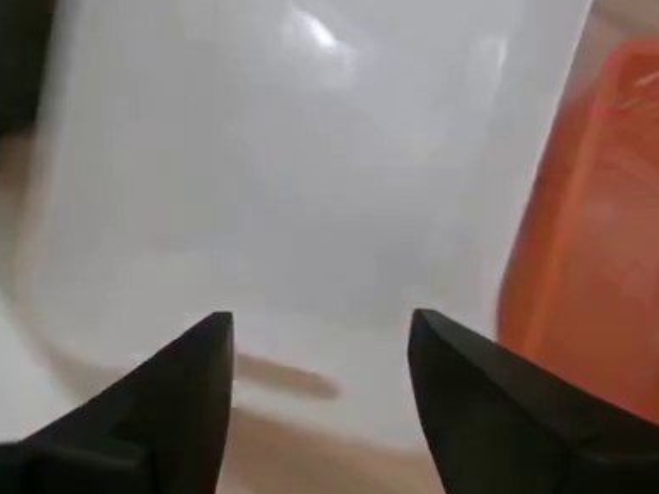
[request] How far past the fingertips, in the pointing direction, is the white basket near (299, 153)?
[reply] Roughly 128 millimetres ahead of the tips.
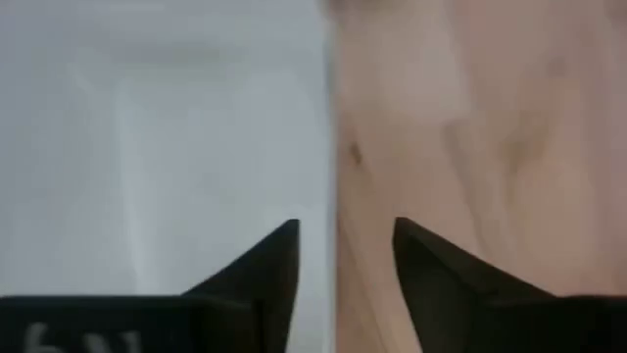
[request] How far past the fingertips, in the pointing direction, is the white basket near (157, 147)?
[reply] Roughly 118 millimetres ahead of the tips.
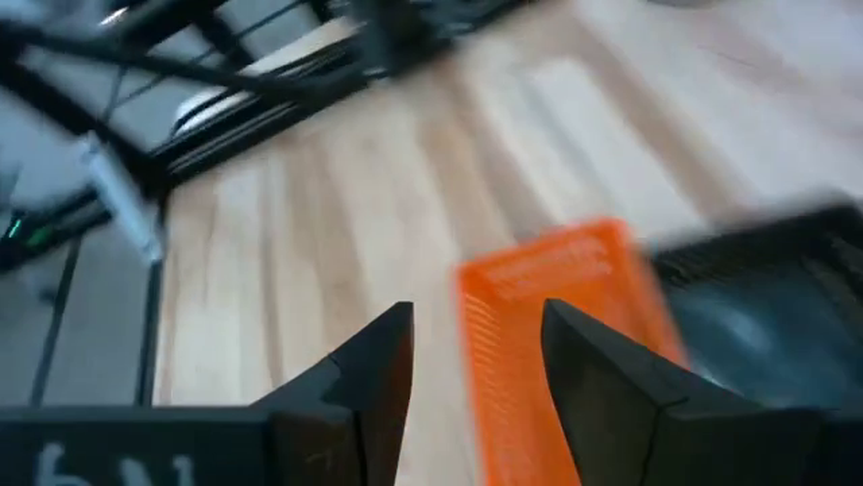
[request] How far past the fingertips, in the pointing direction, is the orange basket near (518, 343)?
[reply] Roughly 173 millimetres ahead of the tips.
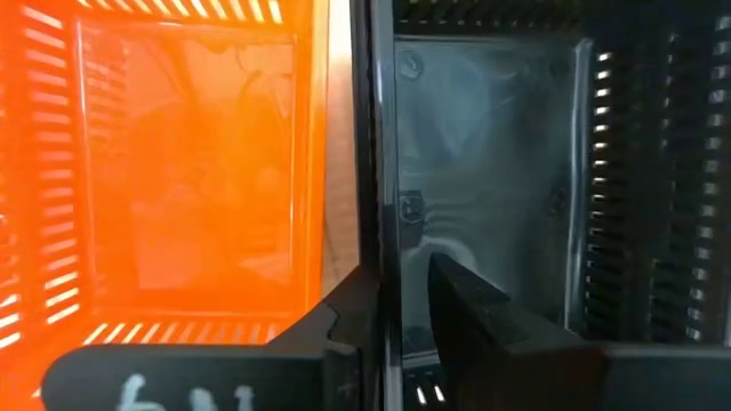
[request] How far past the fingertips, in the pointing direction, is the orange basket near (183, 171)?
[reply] Roughly 60 millimetres ahead of the tips.
